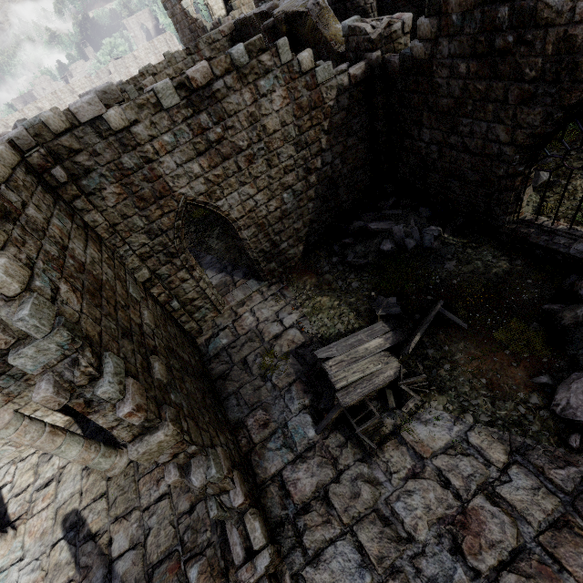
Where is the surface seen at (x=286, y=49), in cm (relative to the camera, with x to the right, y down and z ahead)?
(-13, -607, 732)

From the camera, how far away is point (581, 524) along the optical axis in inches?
181

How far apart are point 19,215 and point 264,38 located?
12.6 meters

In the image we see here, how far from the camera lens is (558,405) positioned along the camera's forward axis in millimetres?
5480

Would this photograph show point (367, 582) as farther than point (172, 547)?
No

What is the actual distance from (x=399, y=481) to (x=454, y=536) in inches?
43.6

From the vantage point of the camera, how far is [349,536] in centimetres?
549

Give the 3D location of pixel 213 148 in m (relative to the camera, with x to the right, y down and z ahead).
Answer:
(-2.07, -3.78, 7.73)

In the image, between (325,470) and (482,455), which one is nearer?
(482,455)

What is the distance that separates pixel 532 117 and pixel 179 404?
9.12 metres

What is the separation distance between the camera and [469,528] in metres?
5.01

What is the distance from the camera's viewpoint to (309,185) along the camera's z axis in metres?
9.66

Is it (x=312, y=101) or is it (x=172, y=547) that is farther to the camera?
(x=312, y=101)

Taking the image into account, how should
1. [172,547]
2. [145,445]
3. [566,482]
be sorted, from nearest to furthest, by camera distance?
[145,445] < [566,482] < [172,547]

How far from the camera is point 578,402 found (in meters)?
5.30

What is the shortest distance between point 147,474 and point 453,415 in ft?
25.3

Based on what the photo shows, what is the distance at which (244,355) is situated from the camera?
9.14m

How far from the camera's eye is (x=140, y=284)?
8.11 m

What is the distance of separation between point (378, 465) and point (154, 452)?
4381 mm

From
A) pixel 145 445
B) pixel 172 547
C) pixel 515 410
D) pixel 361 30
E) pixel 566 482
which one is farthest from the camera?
pixel 361 30

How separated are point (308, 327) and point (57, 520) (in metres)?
8.45

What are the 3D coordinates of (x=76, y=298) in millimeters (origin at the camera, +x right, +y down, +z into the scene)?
(-3455, 110, 4695)

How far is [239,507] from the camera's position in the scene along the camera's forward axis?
5613 mm
